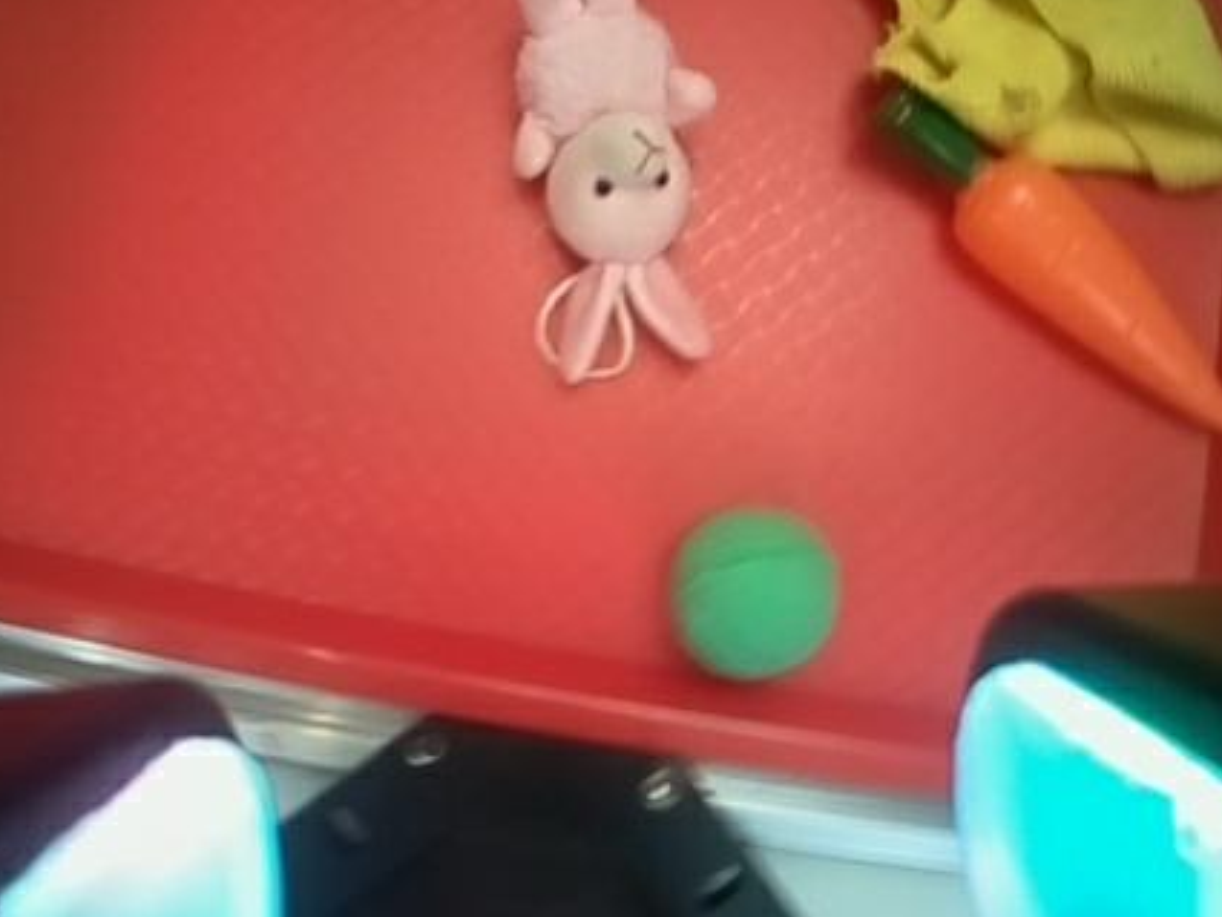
- Leave the leftmost of the two items and take the other. Which one gets taken, the carrot or the ball?
- The carrot
- If this photo were mirrored horizontally, would the bunny appear to the right or left of the carrot?
- Right
- If you cropped rows off the top of the photo one at a time, which of the carrot or the ball would disappear first?
- The carrot
- After a top-bottom mirror of this image, would the yellow cloth located at (1062,38) sit in the right or left half?
- Right
- Is a small leftward camera yaw a good way to centre the yellow cloth located at (1062,38)?
- No
